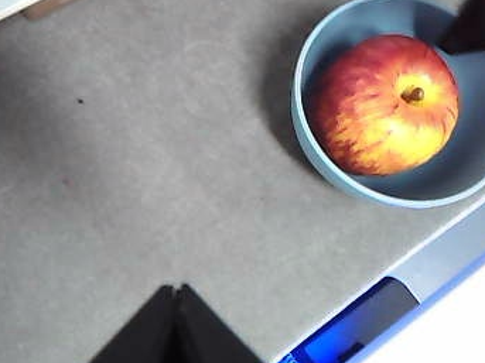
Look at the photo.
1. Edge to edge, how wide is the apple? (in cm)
Around 7.6 cm
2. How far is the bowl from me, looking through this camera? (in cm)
Around 36.1 cm
